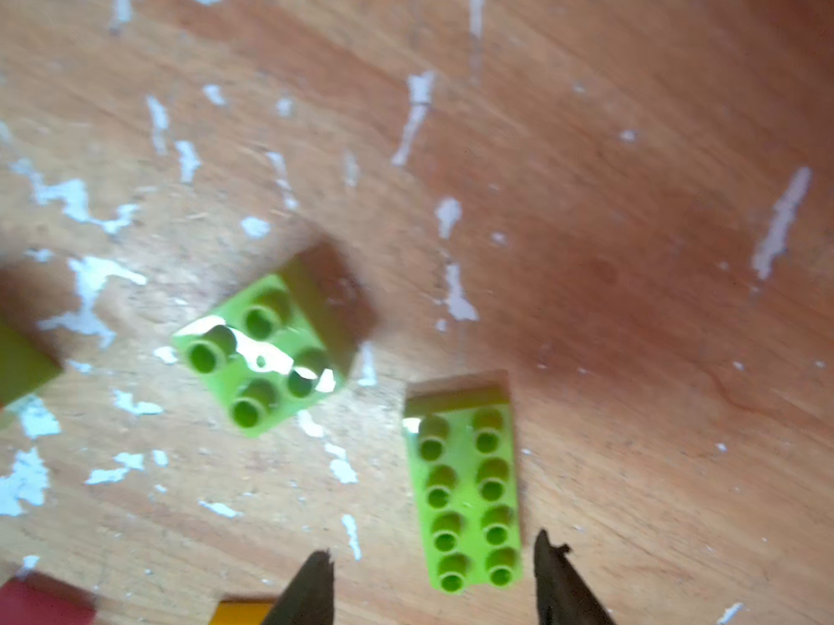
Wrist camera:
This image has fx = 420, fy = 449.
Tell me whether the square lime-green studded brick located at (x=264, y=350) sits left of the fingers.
Yes
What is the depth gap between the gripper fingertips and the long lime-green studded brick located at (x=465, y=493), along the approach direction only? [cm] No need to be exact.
Approx. 3 centimetres
